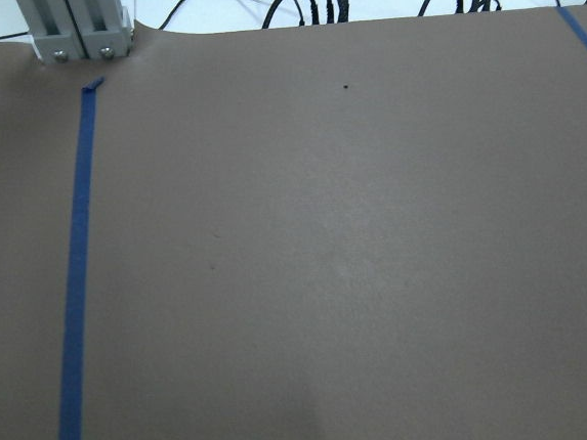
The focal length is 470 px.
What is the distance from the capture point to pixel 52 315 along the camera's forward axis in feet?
0.811

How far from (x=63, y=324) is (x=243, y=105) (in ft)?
0.611

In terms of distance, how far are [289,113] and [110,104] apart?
0.127m

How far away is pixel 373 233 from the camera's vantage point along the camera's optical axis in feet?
0.932

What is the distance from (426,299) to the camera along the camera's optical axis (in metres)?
0.262

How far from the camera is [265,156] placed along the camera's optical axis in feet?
1.032

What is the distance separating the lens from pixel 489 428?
0.741 feet

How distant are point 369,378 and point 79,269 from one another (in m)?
0.168

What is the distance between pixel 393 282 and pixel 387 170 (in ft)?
0.268

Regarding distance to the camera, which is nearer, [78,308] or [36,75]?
[78,308]

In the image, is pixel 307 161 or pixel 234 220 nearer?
pixel 234 220

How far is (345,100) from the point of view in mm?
347

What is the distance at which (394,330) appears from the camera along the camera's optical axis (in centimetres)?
25.1

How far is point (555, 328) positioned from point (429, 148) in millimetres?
136

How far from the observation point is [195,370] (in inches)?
9.24

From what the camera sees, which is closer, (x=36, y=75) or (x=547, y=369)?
(x=547, y=369)

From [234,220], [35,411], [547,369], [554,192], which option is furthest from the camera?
[554,192]

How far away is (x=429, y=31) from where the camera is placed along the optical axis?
39.7 centimetres

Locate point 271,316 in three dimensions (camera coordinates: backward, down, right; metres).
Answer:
(-0.252, 0.052, -0.012)

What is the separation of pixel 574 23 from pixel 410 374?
0.354m

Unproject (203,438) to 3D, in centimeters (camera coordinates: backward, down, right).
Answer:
(-21.8, 10.1, -4.2)

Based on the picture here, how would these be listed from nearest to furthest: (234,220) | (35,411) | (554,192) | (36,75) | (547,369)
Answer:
(35,411)
(547,369)
(234,220)
(554,192)
(36,75)

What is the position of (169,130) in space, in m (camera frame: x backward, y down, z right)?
(-0.323, -0.061, -0.085)
